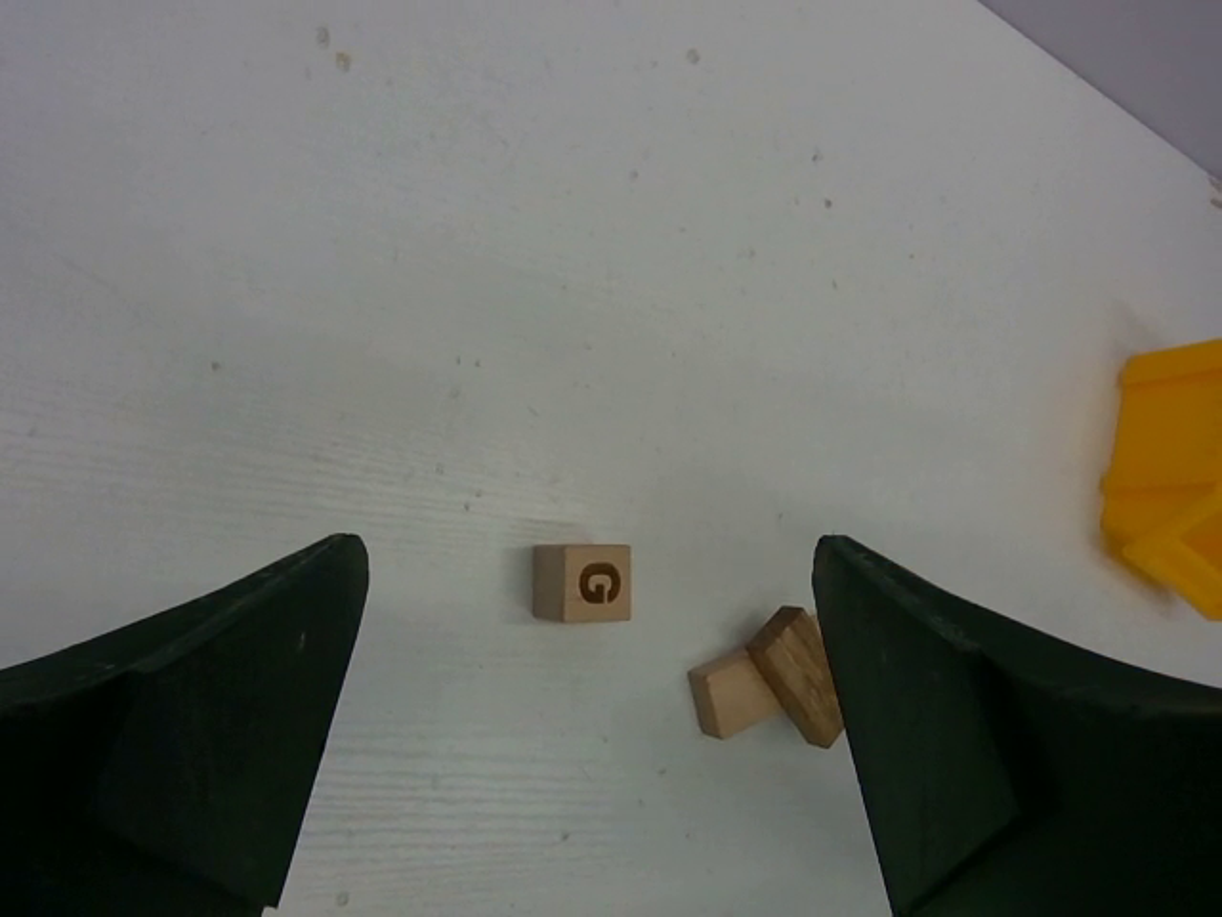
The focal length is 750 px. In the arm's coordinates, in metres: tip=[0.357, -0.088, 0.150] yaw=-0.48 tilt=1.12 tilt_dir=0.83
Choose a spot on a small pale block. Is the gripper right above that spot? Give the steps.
Small pale block: at (583, 581)
Where the gripper would land: (403, 605)
Gap right in the image ≈ 0.062 m
Gap up in the image ≈ 0.009 m
Image right, in the arm's axes = (cos(yaw), sin(yaw)) = (cos(-0.48), sin(-0.48)) = (0.887, -0.462)
Image up, in the arm's axes = (-sin(yaw), cos(yaw)) = (0.462, 0.887)
Move = gap right · image right + gap up · image up = 0.062 · (0.887, -0.462) + 0.009 · (0.462, 0.887) = (0.059, -0.021) m
Target = tip + move = (0.357, -0.088) + (0.059, -0.021) = (0.416, -0.109) m
Length of the move = √(0.059² + (-0.021)²) = 0.063 m
Lined up (within 0.02 m)? 0.063 ≥ 0.02, so no
